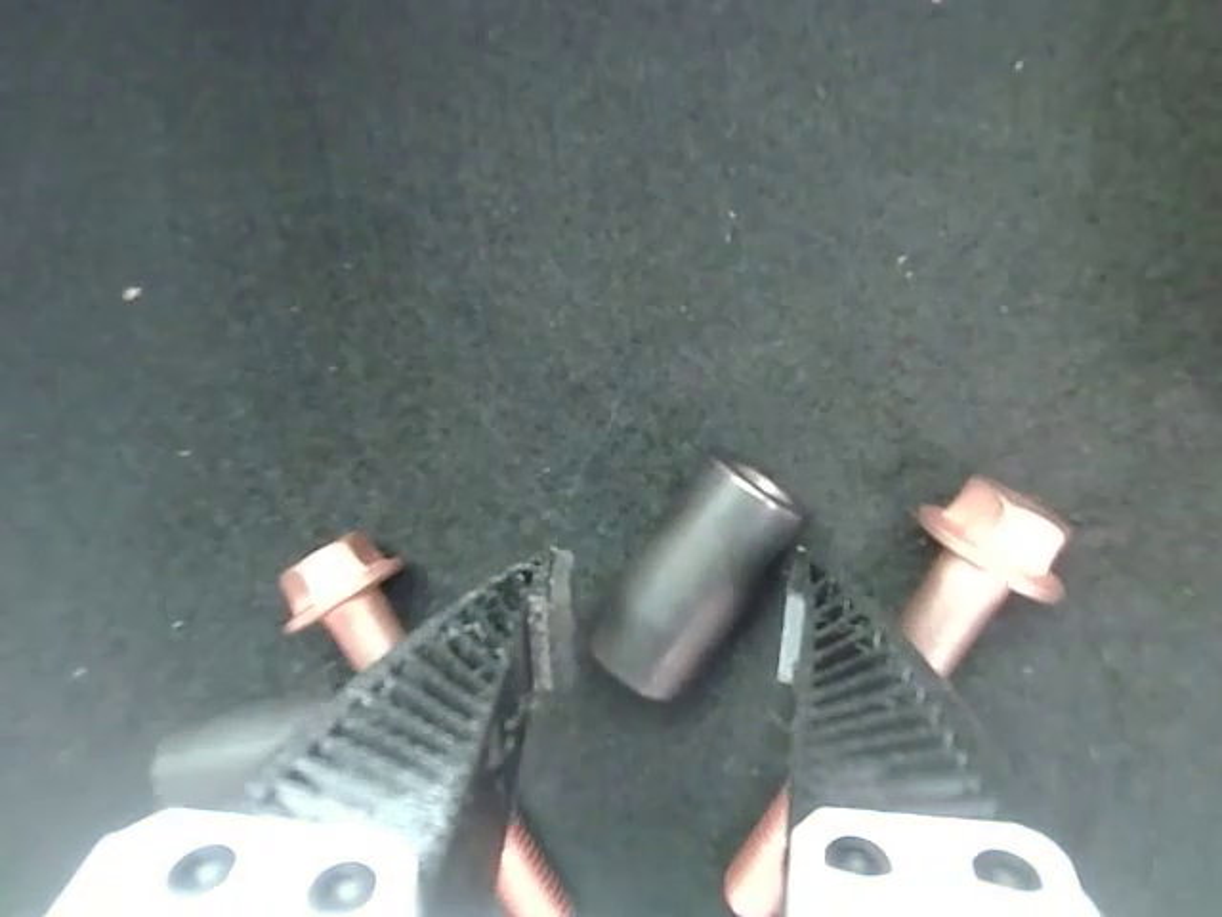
1. How wide should I open the fingers to get around the sleeve in centimetres? Answer in JSON.
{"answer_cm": 1.7}
2. From end to end, how long is the sleeve in centimetres? Answer in JSON.
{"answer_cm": 3.7}
3. Distance of the copper-coloured bolt from the lens in centimetres? Answer in JSON.
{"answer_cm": 11.2}
